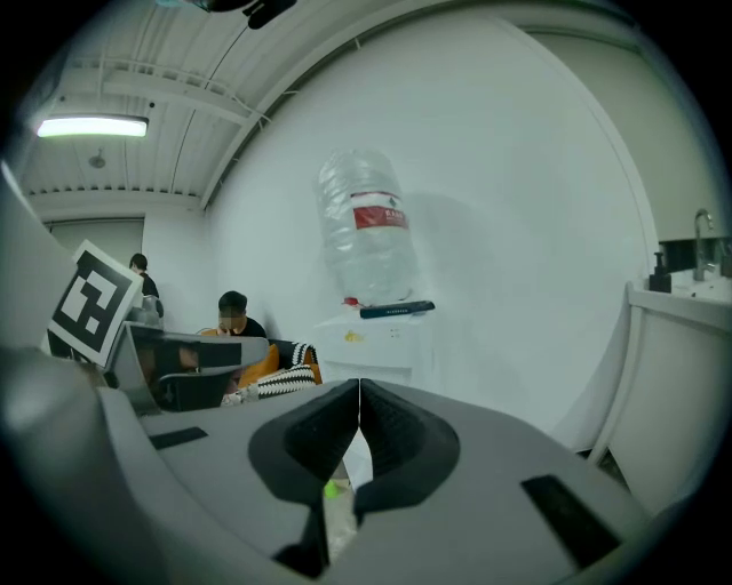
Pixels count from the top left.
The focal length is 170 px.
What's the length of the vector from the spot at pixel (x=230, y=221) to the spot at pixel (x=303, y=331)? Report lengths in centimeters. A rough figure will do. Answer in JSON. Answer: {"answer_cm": 163}
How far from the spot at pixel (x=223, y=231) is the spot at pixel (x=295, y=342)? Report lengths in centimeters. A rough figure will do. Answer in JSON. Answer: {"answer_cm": 178}
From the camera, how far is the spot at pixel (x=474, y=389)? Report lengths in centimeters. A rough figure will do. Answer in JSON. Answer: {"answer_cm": 53}
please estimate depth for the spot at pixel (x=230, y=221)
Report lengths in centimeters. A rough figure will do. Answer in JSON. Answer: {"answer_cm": 155}
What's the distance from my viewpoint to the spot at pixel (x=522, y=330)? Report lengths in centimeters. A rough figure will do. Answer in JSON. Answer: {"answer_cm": 44}
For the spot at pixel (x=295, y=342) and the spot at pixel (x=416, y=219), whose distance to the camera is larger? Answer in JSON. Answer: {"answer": "spot at pixel (x=295, y=342)"}
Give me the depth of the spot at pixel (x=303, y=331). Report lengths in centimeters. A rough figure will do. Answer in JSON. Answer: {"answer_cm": 99}
